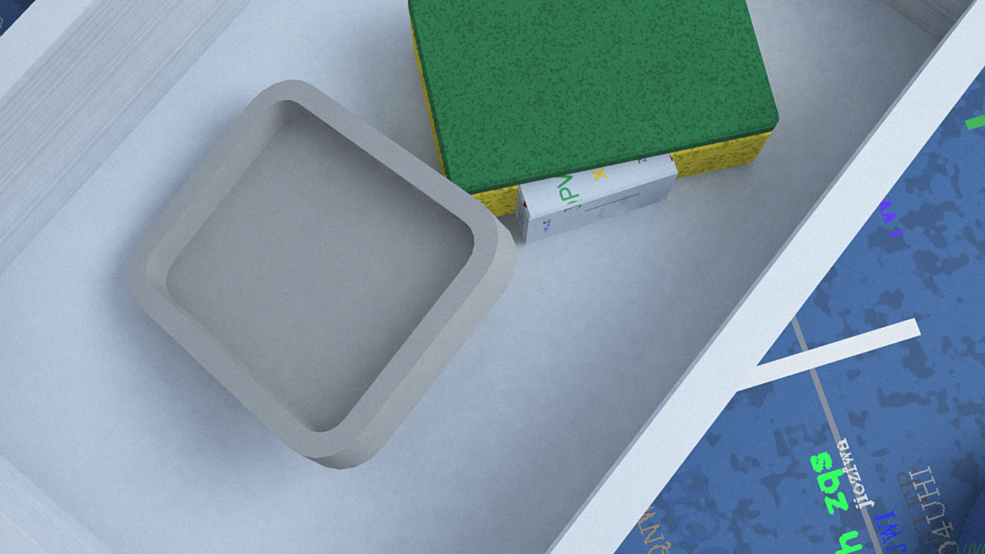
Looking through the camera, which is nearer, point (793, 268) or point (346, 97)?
point (793, 268)

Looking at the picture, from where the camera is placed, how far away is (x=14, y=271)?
1.309 ft

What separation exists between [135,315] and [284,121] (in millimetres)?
72

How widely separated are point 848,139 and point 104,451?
0.242 meters

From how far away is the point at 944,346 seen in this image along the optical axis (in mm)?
399

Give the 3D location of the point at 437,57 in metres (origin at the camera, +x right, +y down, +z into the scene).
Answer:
(-0.016, -0.062, 0.379)

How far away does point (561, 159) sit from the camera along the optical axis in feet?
1.221

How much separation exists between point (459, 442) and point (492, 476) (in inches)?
0.53

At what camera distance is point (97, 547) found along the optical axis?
14.42 inches

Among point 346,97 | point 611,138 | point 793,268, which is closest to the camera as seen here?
point 793,268

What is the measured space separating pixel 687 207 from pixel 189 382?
158mm

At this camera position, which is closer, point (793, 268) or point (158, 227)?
point (793, 268)

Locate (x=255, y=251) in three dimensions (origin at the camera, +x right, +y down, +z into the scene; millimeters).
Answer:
(-68, -7, 383)

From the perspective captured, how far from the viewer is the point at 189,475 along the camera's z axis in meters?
0.385

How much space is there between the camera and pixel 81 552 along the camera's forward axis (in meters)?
0.343

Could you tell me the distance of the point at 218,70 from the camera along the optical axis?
41.5 cm

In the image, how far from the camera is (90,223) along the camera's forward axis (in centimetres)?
40.3

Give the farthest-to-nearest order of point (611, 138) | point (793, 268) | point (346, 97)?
point (346, 97) → point (611, 138) → point (793, 268)

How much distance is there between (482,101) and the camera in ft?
1.234

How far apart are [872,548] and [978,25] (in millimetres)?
150

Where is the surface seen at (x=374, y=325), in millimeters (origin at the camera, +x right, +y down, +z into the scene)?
(-32, 13, 357)

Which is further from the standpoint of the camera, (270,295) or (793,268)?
(270,295)

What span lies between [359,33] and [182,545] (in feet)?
0.539
